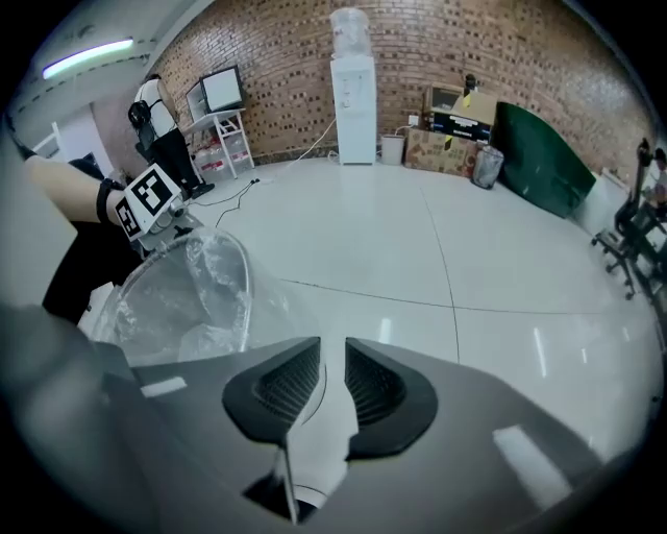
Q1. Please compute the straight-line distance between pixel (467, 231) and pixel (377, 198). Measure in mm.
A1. 451

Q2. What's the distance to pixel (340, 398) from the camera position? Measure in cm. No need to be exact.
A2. 26

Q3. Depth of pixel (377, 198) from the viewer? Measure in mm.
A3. 765

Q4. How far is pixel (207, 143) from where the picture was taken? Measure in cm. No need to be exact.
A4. 153

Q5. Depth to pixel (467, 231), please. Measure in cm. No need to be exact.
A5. 55

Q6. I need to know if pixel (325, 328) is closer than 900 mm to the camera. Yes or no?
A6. yes

